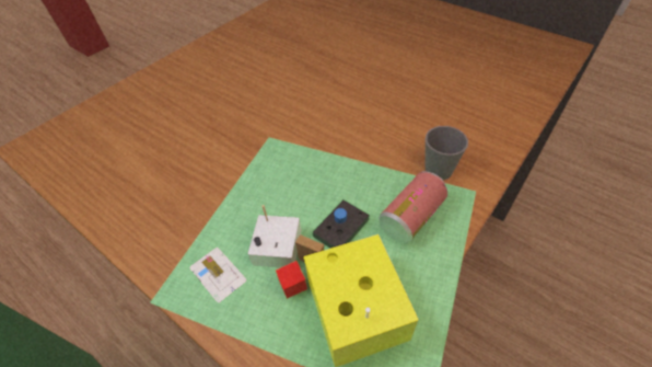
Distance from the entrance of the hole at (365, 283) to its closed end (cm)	2.3
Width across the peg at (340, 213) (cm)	2.1
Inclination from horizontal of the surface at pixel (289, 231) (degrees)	1
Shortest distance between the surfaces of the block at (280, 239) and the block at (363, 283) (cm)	3.3
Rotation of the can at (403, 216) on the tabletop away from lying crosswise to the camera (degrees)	49
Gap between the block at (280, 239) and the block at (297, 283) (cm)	0.7
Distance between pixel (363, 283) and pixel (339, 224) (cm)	13.9
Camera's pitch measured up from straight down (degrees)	40
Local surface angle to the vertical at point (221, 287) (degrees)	90
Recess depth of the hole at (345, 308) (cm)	3.6
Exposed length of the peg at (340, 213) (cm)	1.5
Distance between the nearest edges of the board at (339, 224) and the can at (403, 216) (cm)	2.4
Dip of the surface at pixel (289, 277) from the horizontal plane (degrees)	0
